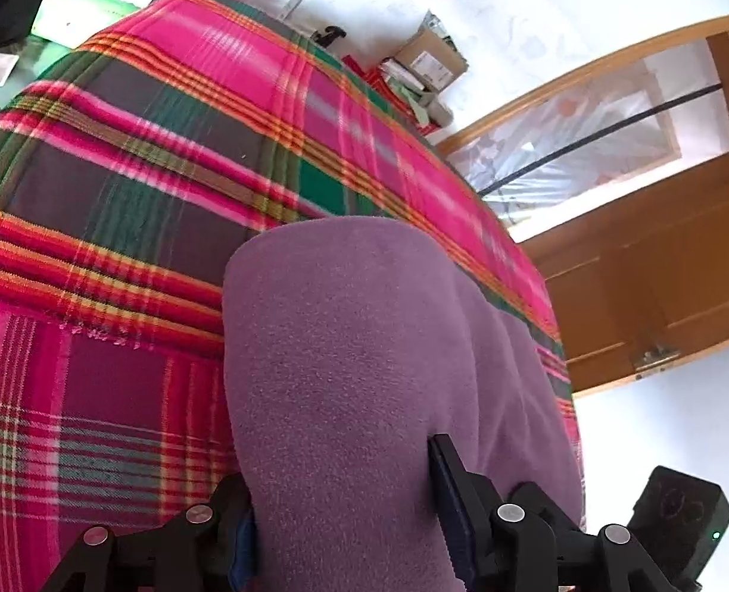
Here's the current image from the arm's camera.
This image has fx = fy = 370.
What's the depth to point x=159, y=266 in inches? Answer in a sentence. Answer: The depth is 5.3 inches.
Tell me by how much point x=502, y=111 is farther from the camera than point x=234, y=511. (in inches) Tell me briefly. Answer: 44.4 inches more distance.
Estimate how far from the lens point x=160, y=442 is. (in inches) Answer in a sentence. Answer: Its depth is about 4.2 inches.
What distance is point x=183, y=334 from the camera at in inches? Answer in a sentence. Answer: That's 5.2 inches.
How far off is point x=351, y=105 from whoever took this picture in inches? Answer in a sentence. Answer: I'd say 13.2 inches.
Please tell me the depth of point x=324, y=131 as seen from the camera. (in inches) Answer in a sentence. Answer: Its depth is about 10.8 inches.
